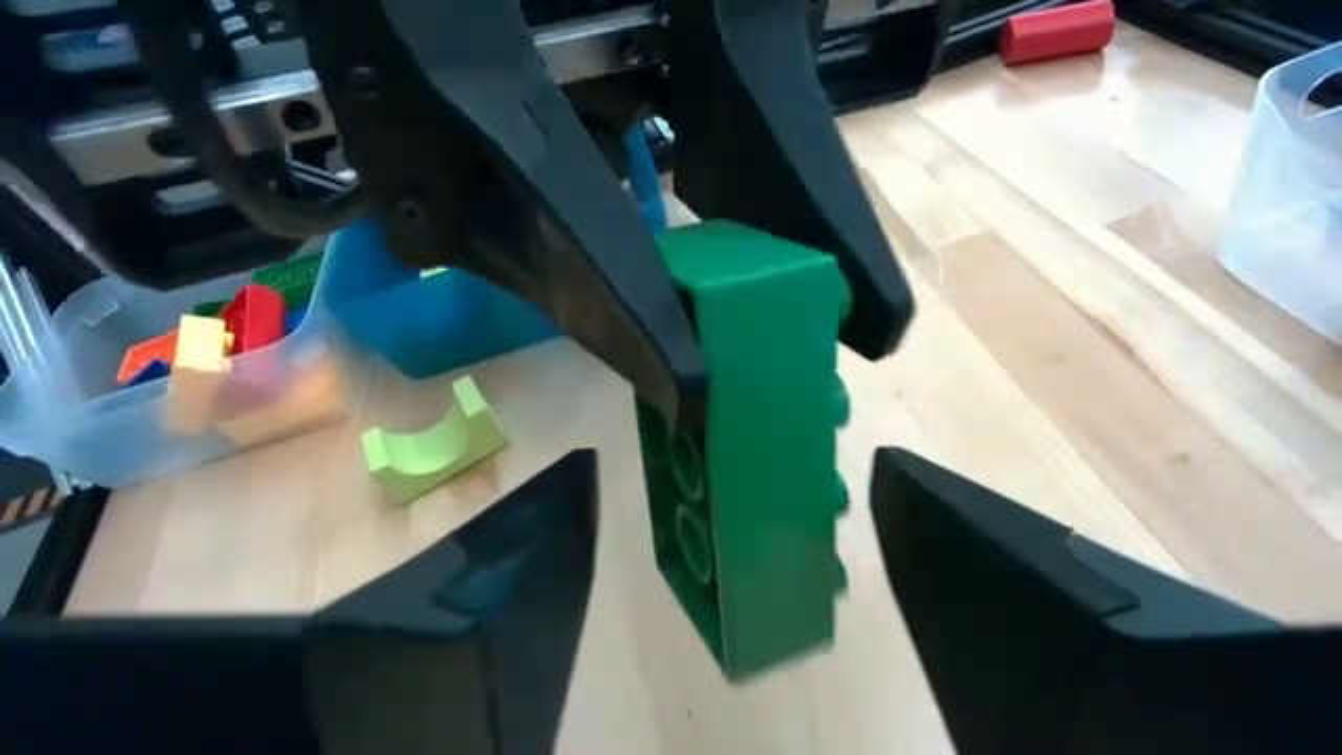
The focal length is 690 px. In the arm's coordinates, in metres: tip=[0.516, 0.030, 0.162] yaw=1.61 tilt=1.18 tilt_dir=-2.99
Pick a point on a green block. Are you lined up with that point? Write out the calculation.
Green block: at (747, 493)
Where the gripper would land if lowered straight down: (734, 493)
Offset right in the image ~ 0.004 m
Offset up in the image ~ -0.011 m
Image right, in the arm's axes = (cos(yaw), sin(yaw)) = (cos(1.61), sin(1.61)) = (-0.039, 0.999)
Image up, in the arm's axes = (-sin(yaw), cos(yaw)) = (-0.999, -0.039)
Move = offset right * image right + offset up * image up = 0.004 * (-0.039, 0.999) + (-0.011) * (-0.999, -0.039) = (0.011, 0.004) m
Goal = tip + move = (0.516, 0.030) + (0.011, 0.004) = (0.527, 0.034) m
Distance to move = sqrt(0.011**2 + 0.004**2) = 0.012 m
Lined up (within 0.02 m)? 0.012 < 0.02, so yes
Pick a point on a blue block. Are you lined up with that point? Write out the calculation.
Blue block: at (441, 321)
Where the gripper would land if lowered straight down: (734, 493)
Offset right in the image ~ -0.165 m
Offset up in the image ~ 0.216 m
Image right, in the arm's axes = (cos(yaw), sin(yaw)) = (cos(1.61), sin(1.61)) = (-0.039, 0.999)
Image up, in the arm's axes = (-sin(yaw), cos(yaw)) = (-0.999, -0.039)
Move = offset right * image right + offset up * image up = -0.165 * (-0.039, 0.999) + 0.216 * (-0.999, -0.039) = (-0.209, -0.173) m
Goal = tip + move = (0.516, 0.030) + (-0.209, -0.173) = (0.307, -0.143) m
Distance to move = sqrt((-0.209)**2 + (-0.173)**2) = 0.271 m
Lined up (within 0.02 m)? 0.271 >= 0.02, so no
